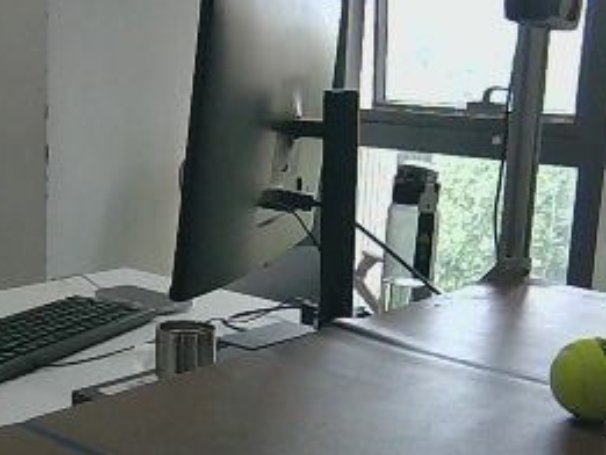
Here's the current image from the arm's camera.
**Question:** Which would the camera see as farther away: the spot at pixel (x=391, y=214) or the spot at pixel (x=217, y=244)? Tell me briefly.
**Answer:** Probably the spot at pixel (x=391, y=214).

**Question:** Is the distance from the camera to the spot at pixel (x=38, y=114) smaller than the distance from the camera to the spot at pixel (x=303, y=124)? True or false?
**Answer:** false

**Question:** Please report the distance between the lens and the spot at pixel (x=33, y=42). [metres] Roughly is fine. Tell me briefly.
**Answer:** Close to 2.3 m.

